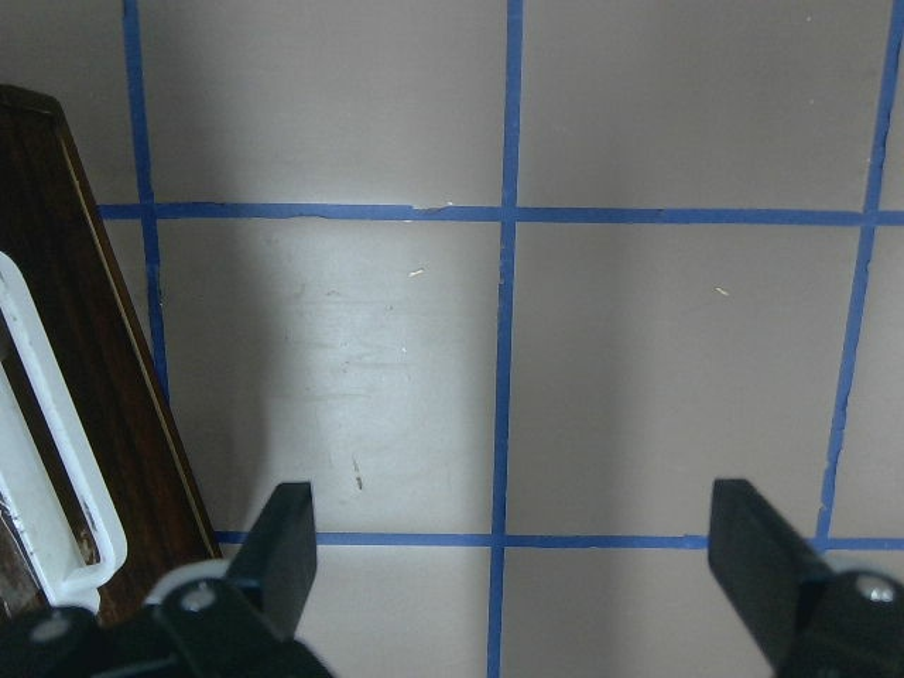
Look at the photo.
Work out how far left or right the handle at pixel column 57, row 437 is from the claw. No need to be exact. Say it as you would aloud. left twenty centimetres
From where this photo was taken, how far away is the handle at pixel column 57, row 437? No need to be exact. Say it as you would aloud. twenty-nine centimetres
